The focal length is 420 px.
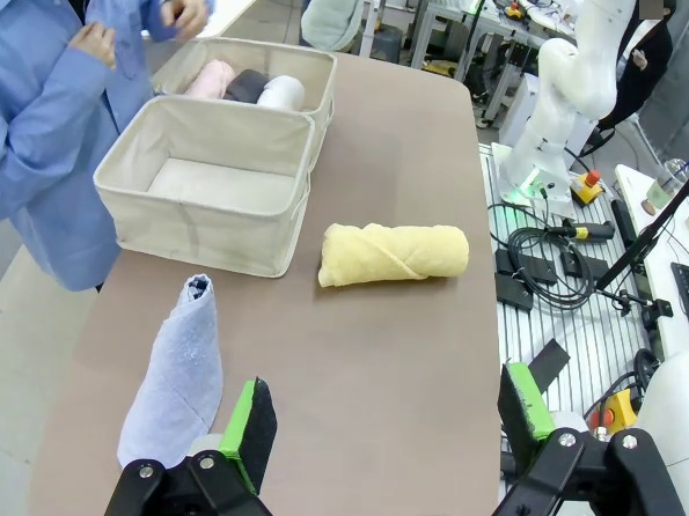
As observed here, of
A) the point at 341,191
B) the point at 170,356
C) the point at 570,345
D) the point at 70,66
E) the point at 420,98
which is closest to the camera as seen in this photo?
the point at 170,356

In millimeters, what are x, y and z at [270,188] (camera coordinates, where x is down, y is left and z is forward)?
(-119, 126, 701)

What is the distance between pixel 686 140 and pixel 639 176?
98.34 inches

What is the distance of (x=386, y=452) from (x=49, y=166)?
0.610 metres

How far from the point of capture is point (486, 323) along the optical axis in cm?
61.7

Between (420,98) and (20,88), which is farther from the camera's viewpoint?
(420,98)

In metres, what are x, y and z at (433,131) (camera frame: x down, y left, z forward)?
(-0.282, -0.198, 0.891)

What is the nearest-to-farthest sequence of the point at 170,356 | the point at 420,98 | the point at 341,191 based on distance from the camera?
the point at 170,356 < the point at 341,191 < the point at 420,98

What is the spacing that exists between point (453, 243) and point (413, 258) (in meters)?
0.066

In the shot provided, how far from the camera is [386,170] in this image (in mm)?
785

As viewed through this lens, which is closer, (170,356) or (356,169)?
(170,356)

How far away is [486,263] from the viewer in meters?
0.690

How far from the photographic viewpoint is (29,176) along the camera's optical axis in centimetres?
46.7

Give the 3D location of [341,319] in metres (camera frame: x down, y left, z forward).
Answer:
(0.087, 0.005, 0.584)

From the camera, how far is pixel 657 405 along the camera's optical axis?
0.373 metres

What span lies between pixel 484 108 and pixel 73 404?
269.5 cm

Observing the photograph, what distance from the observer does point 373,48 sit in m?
2.305

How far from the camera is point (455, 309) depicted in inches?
24.57

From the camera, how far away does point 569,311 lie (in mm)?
841

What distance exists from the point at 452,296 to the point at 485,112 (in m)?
2.239

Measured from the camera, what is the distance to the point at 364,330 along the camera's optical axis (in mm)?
580

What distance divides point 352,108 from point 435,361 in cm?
59.0

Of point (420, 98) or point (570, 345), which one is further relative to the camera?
point (420, 98)
